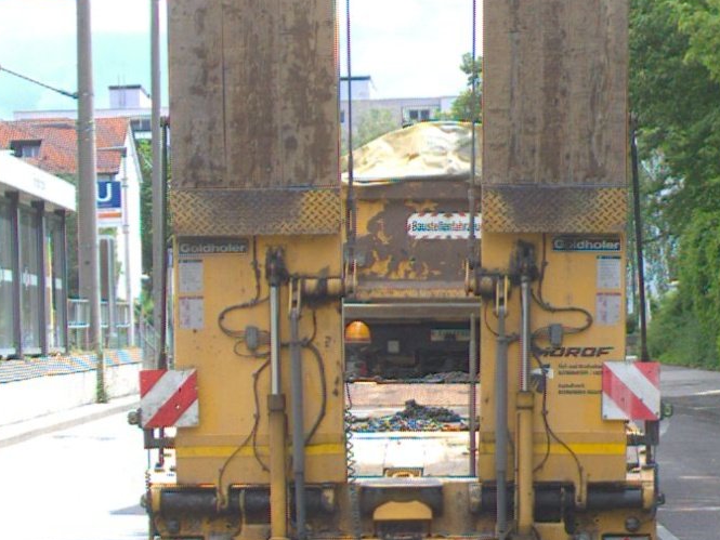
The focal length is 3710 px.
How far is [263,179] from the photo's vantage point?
1772 cm

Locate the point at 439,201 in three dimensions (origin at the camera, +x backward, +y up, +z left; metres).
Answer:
(-28.98, 0.53, -0.62)

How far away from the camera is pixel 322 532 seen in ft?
58.7

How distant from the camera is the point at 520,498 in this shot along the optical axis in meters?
18.0

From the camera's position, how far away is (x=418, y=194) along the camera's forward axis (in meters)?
29.0

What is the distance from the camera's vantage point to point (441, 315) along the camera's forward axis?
1137 inches

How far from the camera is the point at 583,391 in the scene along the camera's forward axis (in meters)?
17.8

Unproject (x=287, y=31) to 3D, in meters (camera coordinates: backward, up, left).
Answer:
(-17.70, 1.13, 0.34)

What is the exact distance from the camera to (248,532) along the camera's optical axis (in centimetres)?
1805

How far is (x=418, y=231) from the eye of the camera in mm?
28976

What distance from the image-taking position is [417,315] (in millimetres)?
28900
